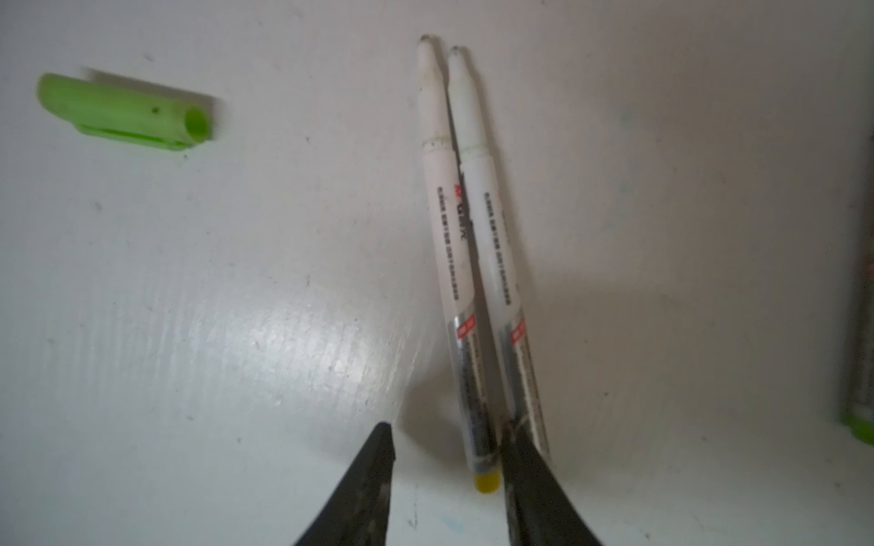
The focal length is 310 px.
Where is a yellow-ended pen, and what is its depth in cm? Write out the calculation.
Location: (461, 283)
Endpoints: (422, 38), (485, 493)
Size in pixels = √((485 − 422)² + (493 − 38)²) = 459 px
True size ≈ 13.2 cm
Depth = focal length × true size / size in pixels = 310 × 13.2 / 459 = 8.9 cm
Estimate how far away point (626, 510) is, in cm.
10.7
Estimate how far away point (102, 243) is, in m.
0.098
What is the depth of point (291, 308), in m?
0.099
